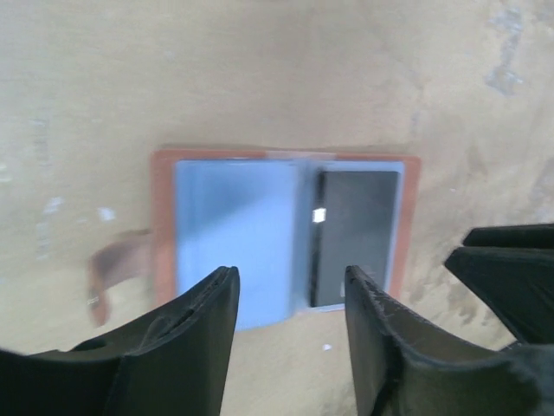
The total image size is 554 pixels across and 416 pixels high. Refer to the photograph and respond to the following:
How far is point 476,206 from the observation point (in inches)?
10.74

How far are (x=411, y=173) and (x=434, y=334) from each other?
18.3 cm

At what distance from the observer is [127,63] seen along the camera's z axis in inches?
6.79

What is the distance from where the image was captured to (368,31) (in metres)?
0.208

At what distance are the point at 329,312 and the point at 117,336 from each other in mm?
186

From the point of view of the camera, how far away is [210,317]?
10.3 cm

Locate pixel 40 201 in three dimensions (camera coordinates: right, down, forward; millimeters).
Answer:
(-105, -3, 174)

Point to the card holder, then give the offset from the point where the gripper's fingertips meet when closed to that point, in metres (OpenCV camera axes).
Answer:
(236, 230), offset (-0.026, -0.014, 0.049)

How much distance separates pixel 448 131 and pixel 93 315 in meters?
0.241

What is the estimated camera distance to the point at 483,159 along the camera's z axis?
263 millimetres

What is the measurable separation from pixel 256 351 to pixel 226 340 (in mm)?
119

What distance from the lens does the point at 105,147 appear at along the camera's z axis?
0.583 ft

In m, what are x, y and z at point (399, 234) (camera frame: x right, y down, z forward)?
(0.085, 0.018, 0.252)

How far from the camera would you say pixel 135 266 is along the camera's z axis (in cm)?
19.6

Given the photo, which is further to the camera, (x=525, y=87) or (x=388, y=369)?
(x=525, y=87)

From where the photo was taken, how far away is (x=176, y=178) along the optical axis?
0.629 ft

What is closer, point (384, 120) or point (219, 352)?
point (219, 352)

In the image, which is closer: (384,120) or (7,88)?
(7,88)
